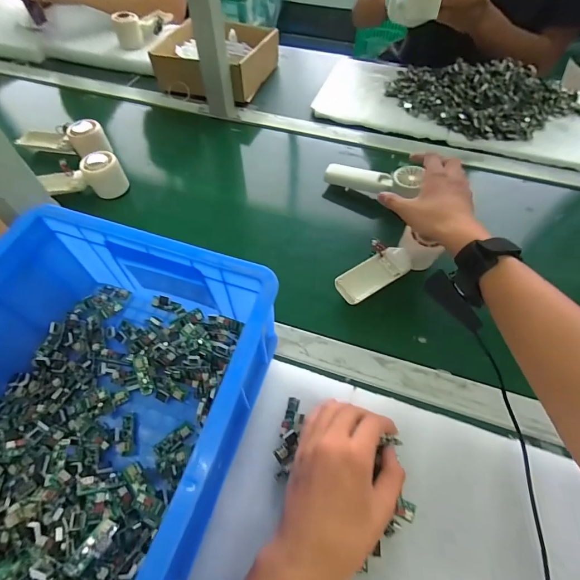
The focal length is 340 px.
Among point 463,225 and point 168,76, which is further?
point 168,76

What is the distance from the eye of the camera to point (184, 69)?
0.715 m

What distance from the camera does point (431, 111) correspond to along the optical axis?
26.62 inches

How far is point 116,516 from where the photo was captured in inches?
11.46

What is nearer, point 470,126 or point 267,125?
point 470,126

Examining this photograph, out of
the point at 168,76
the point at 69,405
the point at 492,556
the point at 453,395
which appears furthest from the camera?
the point at 168,76

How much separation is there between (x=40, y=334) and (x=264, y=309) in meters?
0.273

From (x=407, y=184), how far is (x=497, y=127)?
271mm

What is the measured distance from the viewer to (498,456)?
1.074ft

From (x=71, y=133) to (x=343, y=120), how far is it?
504 millimetres

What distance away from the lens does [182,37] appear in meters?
0.761

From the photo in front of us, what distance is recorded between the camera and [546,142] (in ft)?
2.076

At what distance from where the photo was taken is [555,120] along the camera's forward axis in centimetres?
67.4

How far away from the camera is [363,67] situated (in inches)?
31.54

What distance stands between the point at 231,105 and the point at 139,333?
52.2 centimetres

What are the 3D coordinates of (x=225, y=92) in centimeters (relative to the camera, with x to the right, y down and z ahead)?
(-12.4, -37.9, 66.1)

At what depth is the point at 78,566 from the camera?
0.253m

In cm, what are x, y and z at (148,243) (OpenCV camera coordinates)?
(-13.0, -4.2, 31.7)

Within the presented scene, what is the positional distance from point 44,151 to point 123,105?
729 mm

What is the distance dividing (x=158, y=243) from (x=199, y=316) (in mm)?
110

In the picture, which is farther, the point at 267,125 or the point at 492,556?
the point at 267,125

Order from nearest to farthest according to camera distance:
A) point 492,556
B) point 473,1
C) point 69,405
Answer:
point 492,556 → point 69,405 → point 473,1

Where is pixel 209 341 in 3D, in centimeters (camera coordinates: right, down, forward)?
(-8.6, 5.5, 37.0)
